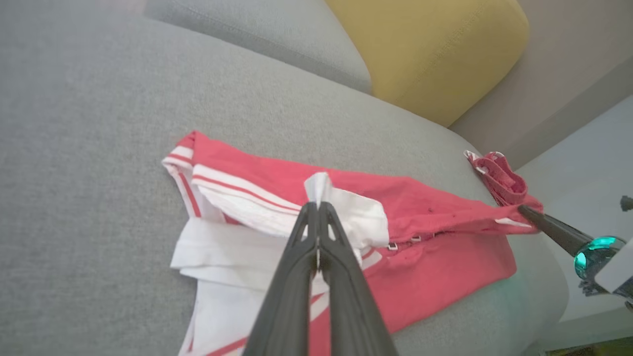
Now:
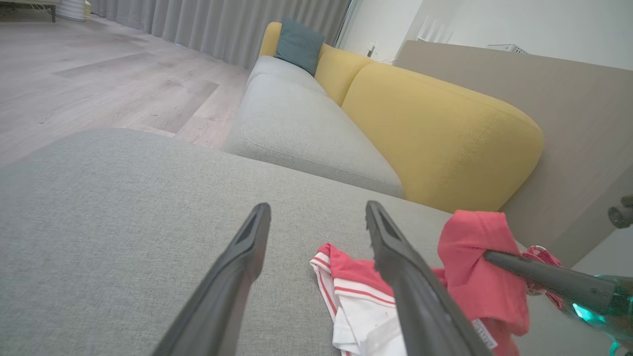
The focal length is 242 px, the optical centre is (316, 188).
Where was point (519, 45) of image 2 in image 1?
out of view
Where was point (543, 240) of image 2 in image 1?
[496, 146]
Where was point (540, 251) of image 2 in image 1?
[497, 157]
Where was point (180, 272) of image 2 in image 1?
[65, 183]
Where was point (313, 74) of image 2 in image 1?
out of view
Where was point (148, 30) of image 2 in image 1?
out of view
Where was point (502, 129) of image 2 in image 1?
[492, 18]
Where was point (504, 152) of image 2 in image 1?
[487, 47]
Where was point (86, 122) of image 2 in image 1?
out of view
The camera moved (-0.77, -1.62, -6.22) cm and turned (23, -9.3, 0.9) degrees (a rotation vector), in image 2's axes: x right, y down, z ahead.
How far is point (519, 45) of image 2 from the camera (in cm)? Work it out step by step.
Match in image 1: out of view, so can't triangulate
Depth by eye ≈ 117.4 cm
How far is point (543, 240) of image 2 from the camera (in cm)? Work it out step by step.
Match in image 1: (496, 146)
Lens distortion: too large to triangulate
Depth by eye ≈ 69.5 cm
